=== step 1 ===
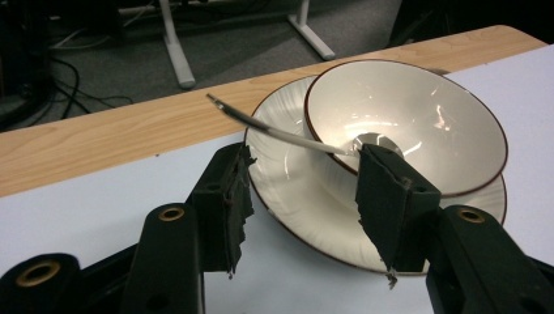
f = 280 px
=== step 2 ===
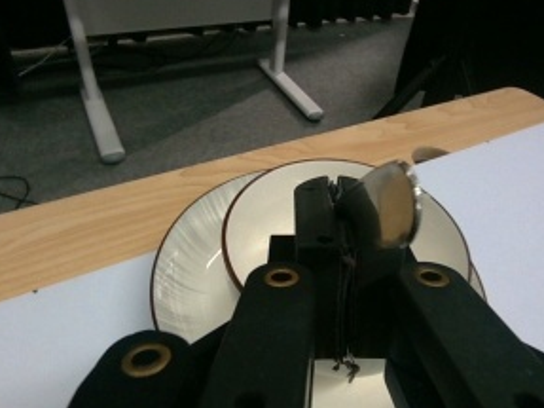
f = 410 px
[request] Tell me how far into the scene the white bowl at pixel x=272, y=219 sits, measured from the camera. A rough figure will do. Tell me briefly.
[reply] The depth is 22 cm.
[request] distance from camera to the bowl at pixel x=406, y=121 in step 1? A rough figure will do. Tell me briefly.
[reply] About 20 cm from the camera.
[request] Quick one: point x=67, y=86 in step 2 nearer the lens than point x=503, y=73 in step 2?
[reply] no
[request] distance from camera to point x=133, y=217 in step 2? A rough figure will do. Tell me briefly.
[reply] Close to 32 cm.
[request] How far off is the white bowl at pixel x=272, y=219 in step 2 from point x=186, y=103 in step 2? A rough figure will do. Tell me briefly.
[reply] Just about 148 cm.
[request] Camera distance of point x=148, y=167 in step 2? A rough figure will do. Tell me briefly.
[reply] 132 cm, roughly.
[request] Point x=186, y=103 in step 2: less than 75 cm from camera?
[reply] no
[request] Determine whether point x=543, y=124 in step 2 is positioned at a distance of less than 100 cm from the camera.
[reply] yes
